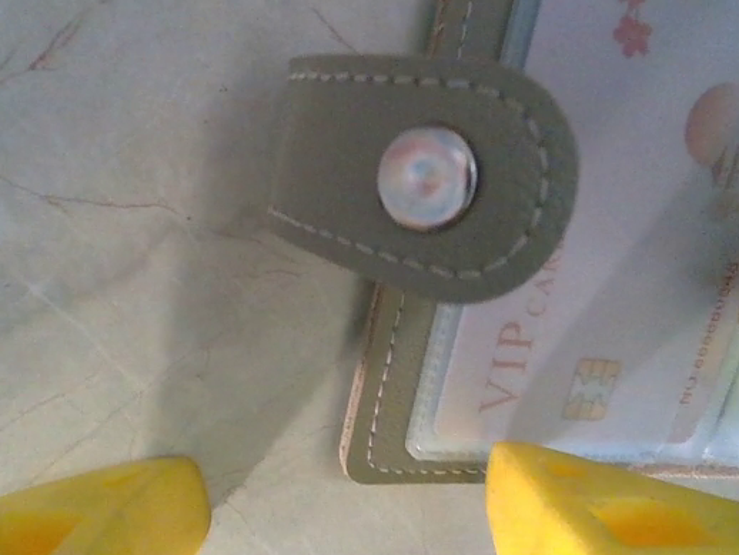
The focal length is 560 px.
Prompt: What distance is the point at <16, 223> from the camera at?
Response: 0.069m

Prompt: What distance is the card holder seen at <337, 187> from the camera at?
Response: 0.056m

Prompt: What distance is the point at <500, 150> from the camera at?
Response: 0.048m

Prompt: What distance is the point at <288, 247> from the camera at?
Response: 0.081m

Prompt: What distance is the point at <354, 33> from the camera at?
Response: 0.075m

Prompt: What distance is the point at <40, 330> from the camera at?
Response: 0.074m

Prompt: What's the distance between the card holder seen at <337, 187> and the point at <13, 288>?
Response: 0.048m

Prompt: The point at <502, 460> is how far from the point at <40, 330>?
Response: 0.070m

